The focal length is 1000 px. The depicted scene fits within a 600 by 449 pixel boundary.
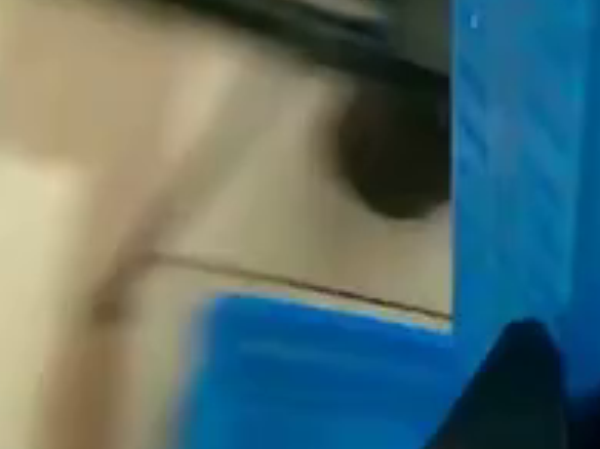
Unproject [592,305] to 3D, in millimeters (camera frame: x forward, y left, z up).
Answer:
(90, -27, -8)

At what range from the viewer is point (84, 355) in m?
0.412

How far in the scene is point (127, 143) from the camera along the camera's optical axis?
46.5 centimetres

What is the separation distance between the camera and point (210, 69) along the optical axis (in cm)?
50.8

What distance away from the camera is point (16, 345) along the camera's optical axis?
402 millimetres

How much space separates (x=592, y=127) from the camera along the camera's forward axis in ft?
0.279

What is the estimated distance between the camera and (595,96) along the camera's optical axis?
0.084m

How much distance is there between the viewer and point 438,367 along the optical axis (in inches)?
14.59

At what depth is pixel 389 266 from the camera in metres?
0.506

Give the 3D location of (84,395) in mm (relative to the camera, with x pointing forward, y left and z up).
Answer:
(405, 81, -66)

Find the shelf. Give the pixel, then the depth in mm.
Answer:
(300, 438), 359 mm

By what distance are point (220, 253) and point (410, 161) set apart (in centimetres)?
10.5
